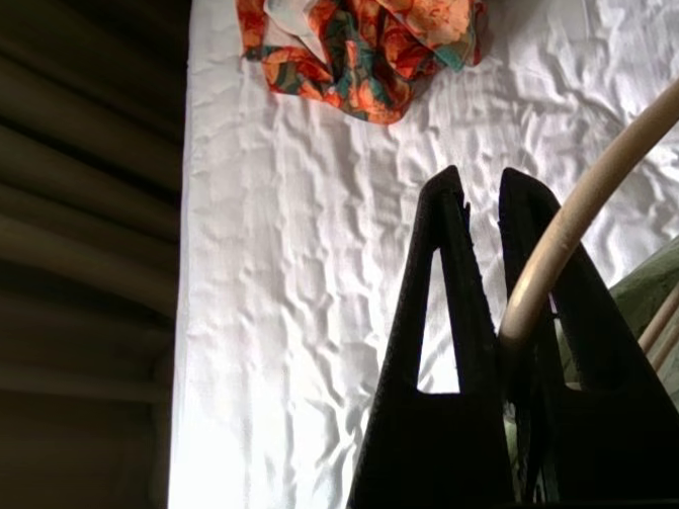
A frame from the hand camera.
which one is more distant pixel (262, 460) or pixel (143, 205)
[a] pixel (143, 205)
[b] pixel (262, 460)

[a]

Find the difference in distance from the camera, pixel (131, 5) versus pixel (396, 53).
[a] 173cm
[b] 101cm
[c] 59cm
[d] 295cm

[b]

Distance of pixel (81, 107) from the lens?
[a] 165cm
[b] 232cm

[a]

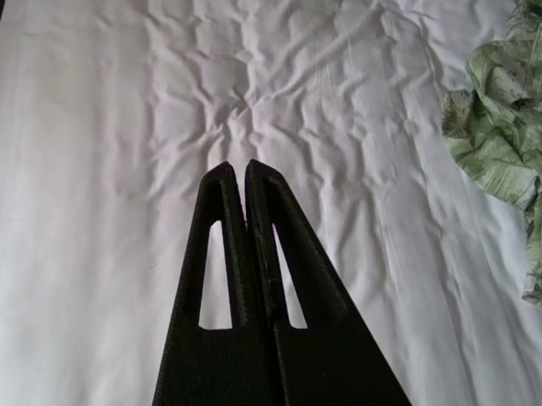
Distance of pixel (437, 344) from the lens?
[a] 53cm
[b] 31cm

[a]

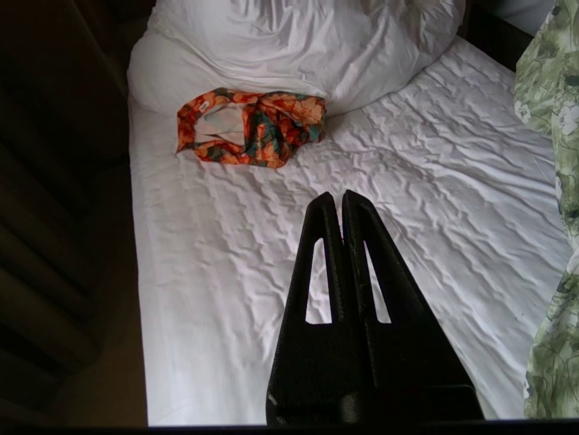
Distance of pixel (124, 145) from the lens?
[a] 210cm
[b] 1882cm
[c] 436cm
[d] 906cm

[a]

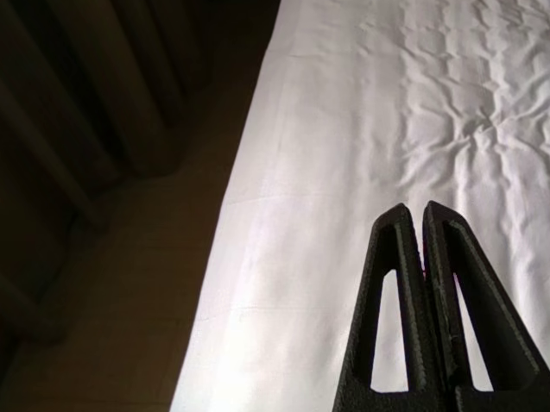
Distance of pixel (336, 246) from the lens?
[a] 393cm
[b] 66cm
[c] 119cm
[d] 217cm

[b]

